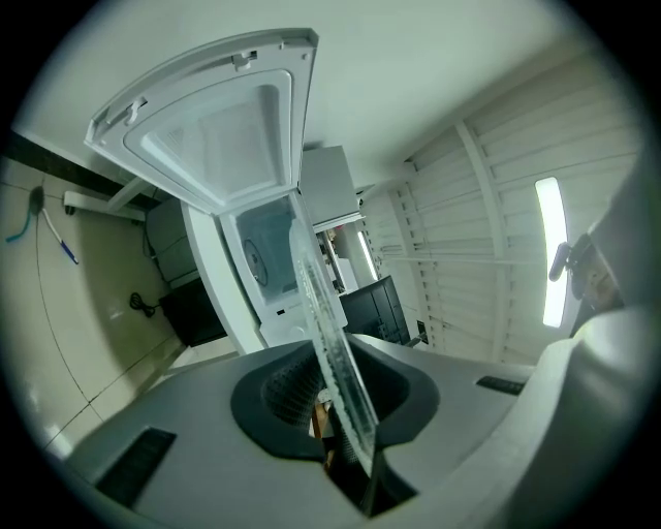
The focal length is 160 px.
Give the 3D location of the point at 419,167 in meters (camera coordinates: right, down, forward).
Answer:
(1.290, -1.422, 1.926)

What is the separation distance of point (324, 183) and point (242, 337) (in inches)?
39.44

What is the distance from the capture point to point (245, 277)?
0.407 metres

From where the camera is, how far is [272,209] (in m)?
0.557

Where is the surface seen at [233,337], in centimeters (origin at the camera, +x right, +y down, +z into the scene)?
(-20.1, 15.0, 26.8)

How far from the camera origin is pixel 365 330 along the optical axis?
1.297 m

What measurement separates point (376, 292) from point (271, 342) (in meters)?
1.089

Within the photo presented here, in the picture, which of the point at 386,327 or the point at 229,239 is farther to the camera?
the point at 386,327

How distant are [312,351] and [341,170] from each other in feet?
3.817

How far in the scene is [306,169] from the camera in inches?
36.70

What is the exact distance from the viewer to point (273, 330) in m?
0.414

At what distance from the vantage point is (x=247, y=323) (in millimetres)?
362

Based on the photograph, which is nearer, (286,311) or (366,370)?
(366,370)

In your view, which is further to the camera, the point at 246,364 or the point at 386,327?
the point at 386,327

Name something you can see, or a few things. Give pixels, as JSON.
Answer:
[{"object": "plate", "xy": [328, 328]}]

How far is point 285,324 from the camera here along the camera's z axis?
420 millimetres

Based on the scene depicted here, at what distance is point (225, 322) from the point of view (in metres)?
0.262

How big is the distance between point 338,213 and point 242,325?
0.925 metres
